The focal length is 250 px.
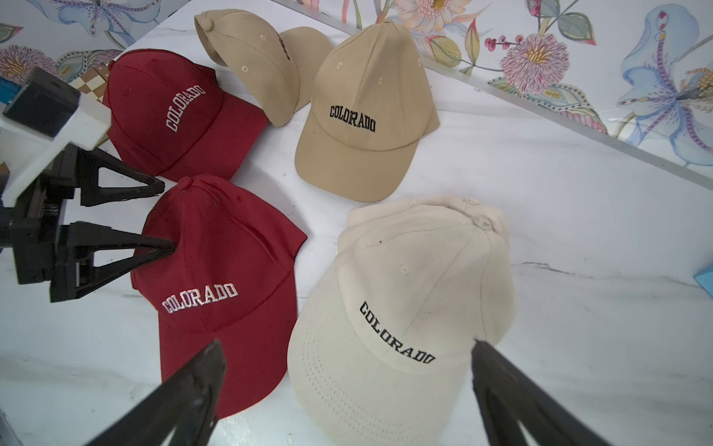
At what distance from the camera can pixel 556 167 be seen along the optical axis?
369 mm

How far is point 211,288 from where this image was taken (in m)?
0.256

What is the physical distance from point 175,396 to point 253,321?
23.2 cm

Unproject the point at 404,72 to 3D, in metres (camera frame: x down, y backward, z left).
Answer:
(-0.183, -0.324, -0.061)

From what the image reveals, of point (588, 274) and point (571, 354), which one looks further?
point (588, 274)

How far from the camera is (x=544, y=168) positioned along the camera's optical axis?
36.9 cm

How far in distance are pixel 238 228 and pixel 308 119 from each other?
0.201 m

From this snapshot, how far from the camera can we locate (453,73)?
447 millimetres

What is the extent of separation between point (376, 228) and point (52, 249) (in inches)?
10.41

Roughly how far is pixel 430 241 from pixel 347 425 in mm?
171

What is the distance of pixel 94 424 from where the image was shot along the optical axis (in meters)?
0.269

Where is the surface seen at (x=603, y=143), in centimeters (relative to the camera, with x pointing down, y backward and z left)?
(-10.9, -38.3, -36.2)

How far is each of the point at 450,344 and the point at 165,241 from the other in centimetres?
27.2

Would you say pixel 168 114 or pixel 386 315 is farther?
pixel 168 114

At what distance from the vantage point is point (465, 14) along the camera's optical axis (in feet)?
1.309

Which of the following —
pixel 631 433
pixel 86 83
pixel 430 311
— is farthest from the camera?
pixel 86 83

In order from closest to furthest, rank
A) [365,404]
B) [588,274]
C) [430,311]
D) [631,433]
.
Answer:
[430,311] → [365,404] → [631,433] → [588,274]

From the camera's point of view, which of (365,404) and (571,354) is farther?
(571,354)

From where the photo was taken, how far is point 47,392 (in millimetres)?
279

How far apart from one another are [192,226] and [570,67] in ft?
1.816

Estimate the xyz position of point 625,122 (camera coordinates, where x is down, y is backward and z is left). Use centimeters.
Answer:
(-14.5, -40.3, -41.4)

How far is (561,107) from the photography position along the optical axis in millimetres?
428

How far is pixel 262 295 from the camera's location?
293 millimetres
